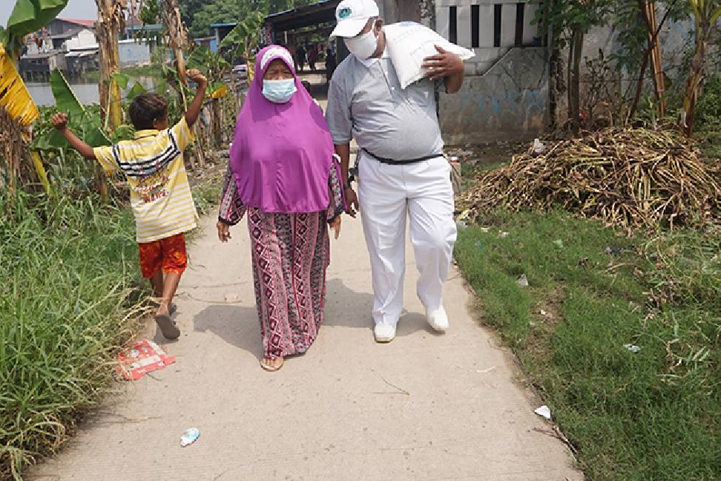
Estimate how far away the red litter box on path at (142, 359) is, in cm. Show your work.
Endpoints: (117, 371), (164, 350)
True size: about 30.5 cm
Apparent size = sqrt((164 - 117)^2 + (371 - 350)^2) = 51 px
Focal length: about 600 px
Depth = focal length * true size / apparent size = 600 * 30.5 / 51 = 358.8 cm
